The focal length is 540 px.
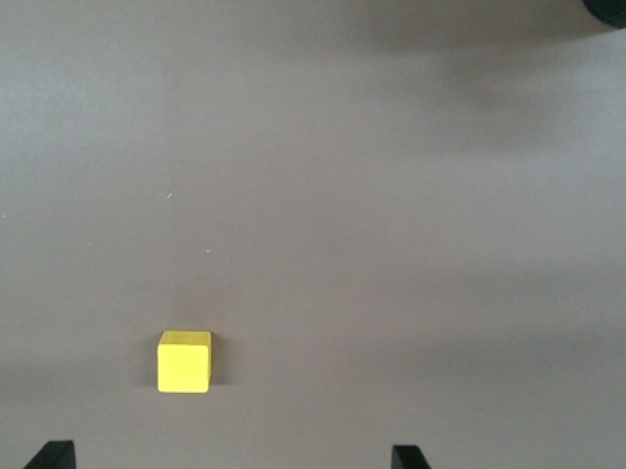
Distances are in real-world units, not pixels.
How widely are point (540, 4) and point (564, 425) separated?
439 millimetres

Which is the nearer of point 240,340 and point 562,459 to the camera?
point 240,340

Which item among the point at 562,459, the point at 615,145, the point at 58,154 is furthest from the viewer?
the point at 562,459

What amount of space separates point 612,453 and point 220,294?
473 mm

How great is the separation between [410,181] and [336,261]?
0.360 ft

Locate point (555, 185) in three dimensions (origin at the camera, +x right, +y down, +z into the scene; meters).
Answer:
(0.245, -0.049, 0.563)

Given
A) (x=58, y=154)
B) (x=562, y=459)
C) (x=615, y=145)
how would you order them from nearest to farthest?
(x=58, y=154), (x=615, y=145), (x=562, y=459)

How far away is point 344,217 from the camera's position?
553 millimetres

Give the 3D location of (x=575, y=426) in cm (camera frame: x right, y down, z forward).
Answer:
(29.0, 21.4, 60.2)

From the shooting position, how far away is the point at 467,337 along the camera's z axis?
58.0cm

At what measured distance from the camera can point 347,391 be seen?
1.901 ft

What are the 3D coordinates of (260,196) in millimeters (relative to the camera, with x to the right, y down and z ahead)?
(-54, -38, 544)

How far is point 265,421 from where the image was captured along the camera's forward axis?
0.578 metres

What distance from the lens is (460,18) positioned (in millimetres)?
535

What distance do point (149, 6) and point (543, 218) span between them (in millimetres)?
444

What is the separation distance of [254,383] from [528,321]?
0.299 m

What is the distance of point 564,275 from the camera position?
0.577 metres

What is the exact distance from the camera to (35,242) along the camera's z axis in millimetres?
534

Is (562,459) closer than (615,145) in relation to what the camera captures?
No

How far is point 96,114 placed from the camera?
1.712 feet

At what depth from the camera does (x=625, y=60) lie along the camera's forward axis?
1.808ft

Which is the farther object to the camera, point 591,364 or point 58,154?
point 591,364

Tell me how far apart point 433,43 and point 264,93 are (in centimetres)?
17.0
